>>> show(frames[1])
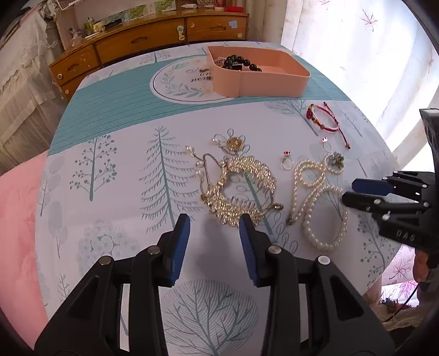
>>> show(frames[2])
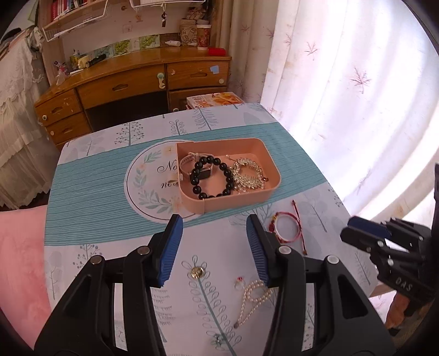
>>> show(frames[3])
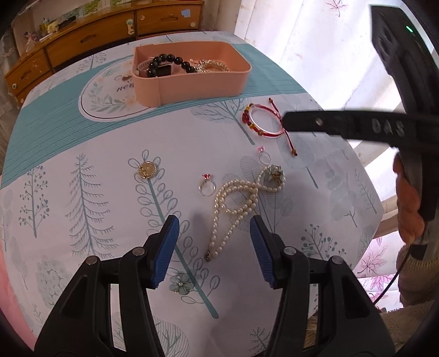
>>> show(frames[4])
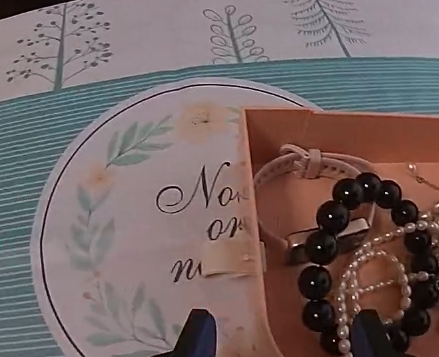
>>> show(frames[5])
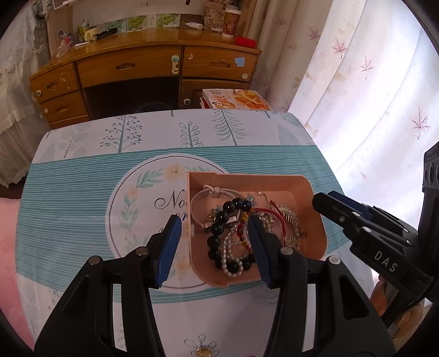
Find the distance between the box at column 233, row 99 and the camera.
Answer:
57.7 cm.
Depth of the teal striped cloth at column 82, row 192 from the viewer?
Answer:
20.0 cm.
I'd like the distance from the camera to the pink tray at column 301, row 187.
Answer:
23.3 cm.
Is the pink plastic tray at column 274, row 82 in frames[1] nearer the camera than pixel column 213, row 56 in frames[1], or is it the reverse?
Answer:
The pink plastic tray at column 274, row 82 in frames[1].
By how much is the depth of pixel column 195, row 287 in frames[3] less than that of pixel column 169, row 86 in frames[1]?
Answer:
13.8 cm.
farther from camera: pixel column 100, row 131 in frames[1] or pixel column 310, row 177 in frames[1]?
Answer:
Pixel column 100, row 131 in frames[1].
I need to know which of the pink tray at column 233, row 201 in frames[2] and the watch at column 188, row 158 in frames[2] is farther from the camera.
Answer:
The watch.
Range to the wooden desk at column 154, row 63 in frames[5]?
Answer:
56.2 cm.
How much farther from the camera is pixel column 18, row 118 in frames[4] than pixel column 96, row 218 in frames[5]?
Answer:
6.5 cm.
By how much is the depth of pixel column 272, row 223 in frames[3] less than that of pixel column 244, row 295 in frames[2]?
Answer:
3.2 cm.
